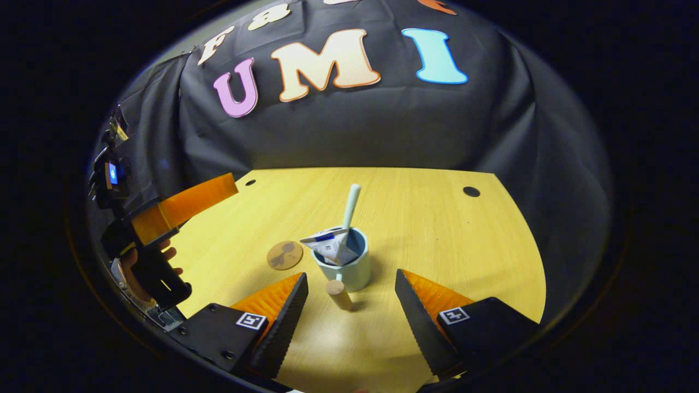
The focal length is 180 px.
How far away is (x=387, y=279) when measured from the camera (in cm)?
25.4

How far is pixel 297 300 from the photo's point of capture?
0.106m

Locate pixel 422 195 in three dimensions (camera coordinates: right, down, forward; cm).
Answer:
(18.9, -1.7, 43.1)

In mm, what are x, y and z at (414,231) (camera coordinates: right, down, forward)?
(130, 67, 334)

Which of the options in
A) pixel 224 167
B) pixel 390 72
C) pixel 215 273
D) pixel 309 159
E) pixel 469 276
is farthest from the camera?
pixel 224 167

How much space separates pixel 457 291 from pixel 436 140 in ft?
1.608

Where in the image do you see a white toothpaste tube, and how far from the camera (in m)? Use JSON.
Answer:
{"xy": [329, 245], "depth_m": 0.165}

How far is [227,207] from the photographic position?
53.7 cm

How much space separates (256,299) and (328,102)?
23.71 inches

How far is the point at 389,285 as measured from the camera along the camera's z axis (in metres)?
0.243

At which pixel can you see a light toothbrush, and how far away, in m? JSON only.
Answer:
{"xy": [351, 204], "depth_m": 0.224}

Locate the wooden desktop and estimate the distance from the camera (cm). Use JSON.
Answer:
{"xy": [447, 235], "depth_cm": 30.3}

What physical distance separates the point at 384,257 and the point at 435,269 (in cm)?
9.5

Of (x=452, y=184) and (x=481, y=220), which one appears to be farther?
(x=452, y=184)

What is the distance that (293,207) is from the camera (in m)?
0.481

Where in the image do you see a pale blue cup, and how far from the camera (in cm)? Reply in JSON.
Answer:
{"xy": [349, 273], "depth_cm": 19.8}

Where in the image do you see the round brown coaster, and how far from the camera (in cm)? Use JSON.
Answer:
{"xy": [284, 254], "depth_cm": 33.1}

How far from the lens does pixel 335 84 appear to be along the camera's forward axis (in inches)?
17.68

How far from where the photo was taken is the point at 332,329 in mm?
188

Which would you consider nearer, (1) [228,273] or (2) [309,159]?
(1) [228,273]

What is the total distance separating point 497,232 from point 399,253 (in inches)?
8.82

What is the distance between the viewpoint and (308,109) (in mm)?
524
